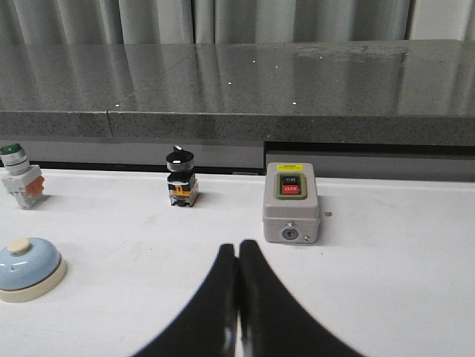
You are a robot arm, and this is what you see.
**What camera-frame translation would place the button at (287, 189) exactly where the grey switch box at (291, 213) is (left/right, up/down, forward/back)?**
right by 0.1 cm, down by 2.4 cm, back by 2.1 cm

**Is the grey switch box at (291, 213) less than 4 cm wide?**
no

